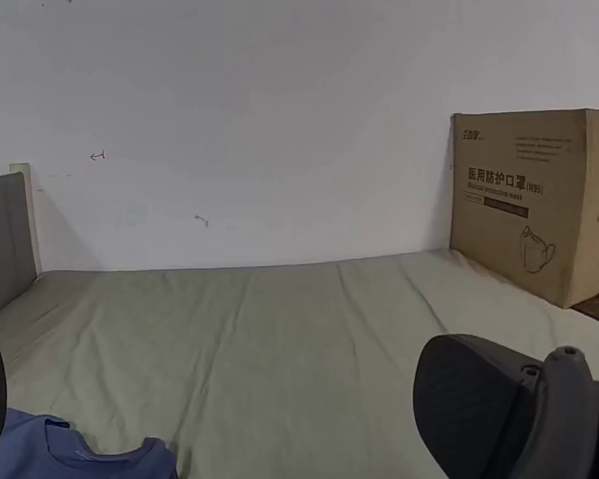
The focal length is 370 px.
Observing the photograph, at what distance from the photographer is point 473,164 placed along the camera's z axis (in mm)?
1202

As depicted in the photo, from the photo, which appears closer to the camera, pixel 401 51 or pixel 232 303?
pixel 232 303

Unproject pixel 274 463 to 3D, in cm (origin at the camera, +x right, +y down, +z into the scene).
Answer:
(-1.6, 31.2, 45.9)

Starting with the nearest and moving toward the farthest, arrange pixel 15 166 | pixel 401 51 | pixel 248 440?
pixel 248 440
pixel 15 166
pixel 401 51

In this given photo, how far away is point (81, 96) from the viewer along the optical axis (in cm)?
94.4

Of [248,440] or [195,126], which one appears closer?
[248,440]

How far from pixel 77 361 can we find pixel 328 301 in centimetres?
61.5

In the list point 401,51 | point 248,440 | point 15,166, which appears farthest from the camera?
point 401,51

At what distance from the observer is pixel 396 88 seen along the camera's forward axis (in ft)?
3.875

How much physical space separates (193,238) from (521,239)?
1.022 metres

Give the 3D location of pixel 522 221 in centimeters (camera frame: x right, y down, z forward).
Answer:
(66.9, -2.3, 99.2)

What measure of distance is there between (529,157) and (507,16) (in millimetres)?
730

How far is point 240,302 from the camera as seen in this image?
949 millimetres

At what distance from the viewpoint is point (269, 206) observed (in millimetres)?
1188

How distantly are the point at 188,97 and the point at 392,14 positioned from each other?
30.29 inches

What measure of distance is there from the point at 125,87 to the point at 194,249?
57.3 cm

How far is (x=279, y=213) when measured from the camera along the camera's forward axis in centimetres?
120.1

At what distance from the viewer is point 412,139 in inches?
49.03

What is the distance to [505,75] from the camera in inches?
49.68

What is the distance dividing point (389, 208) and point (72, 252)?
1105 millimetres

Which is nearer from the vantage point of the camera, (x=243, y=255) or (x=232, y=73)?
(x=232, y=73)

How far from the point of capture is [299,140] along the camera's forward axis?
45.36 inches

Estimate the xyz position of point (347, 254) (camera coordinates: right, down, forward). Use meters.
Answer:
(0.169, 0.055, 1.300)
